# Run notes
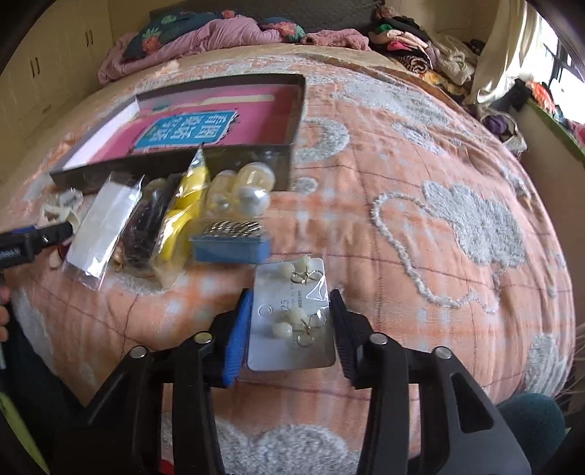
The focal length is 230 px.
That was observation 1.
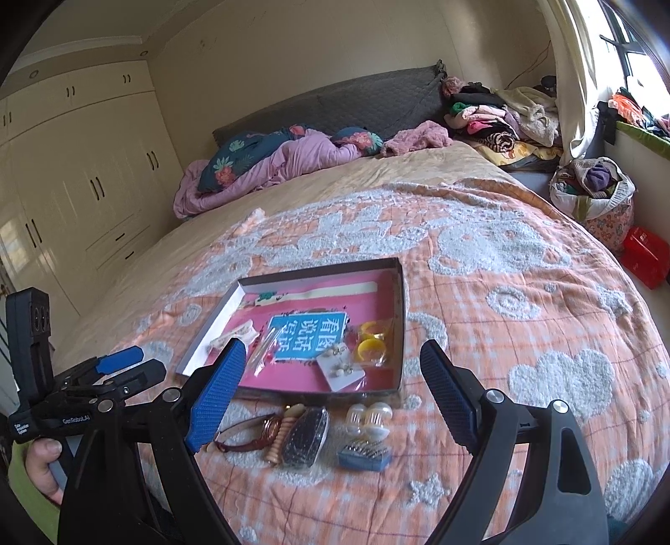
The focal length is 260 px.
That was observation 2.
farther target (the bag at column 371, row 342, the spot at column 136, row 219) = the spot at column 136, row 219
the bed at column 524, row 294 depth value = 28 cm
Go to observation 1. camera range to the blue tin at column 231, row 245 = 12 cm
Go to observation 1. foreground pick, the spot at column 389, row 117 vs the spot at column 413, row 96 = the spot at column 389, row 117
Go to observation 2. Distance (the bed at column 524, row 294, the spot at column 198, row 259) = 84 cm
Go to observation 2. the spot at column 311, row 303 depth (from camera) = 41 cm
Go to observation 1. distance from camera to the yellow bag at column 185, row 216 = 11 cm
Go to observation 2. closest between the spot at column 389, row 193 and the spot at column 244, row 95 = the spot at column 389, row 193
